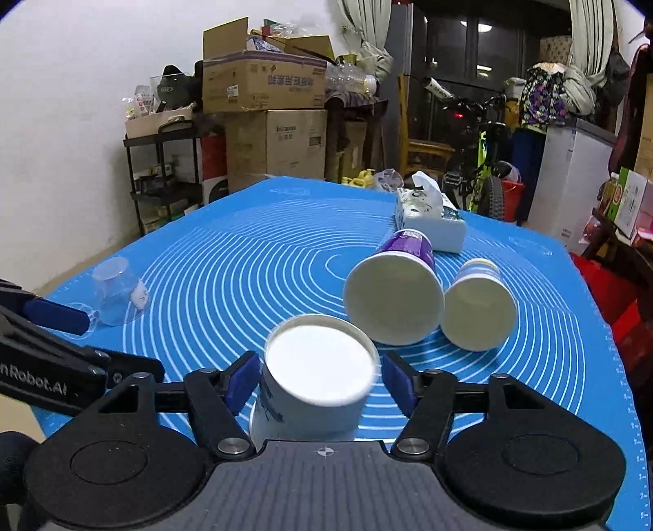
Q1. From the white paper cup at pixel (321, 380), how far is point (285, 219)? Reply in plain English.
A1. Approximately 15.7 in.

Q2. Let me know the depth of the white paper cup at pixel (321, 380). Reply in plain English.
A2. It's about 4.5 in away.

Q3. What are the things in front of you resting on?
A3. A blue mat with white curved lines.

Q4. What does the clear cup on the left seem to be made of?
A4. It seems to be made of thin transparent plastic.

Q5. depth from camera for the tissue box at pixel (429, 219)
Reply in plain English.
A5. The tissue box at pixel (429, 219) sits about 15.0 in away.

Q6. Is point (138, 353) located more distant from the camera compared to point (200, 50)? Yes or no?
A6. no

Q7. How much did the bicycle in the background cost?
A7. Can't tell from the photo.

